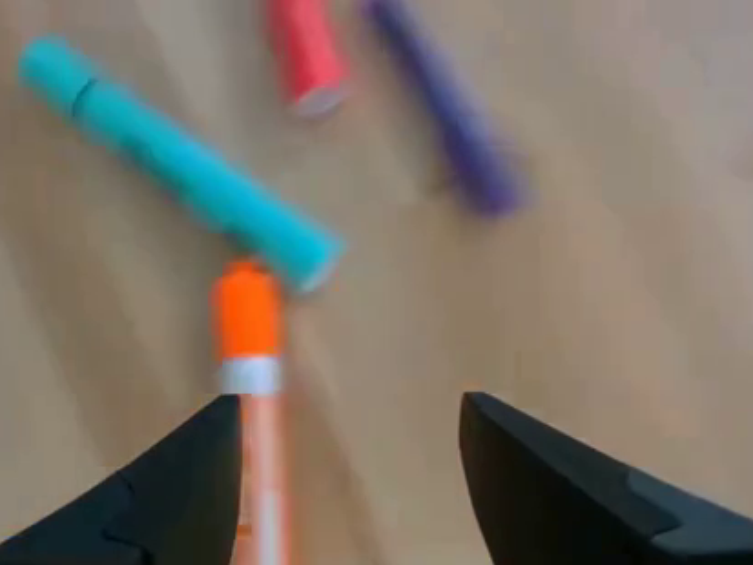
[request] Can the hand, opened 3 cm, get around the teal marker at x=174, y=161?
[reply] Yes.
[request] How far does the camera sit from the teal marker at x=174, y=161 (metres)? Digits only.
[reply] 0.185
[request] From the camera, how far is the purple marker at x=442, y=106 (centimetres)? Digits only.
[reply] 18.1
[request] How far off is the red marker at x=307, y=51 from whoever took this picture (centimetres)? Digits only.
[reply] 17.7
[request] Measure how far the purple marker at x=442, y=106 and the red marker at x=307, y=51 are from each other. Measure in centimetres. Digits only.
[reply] 4.4
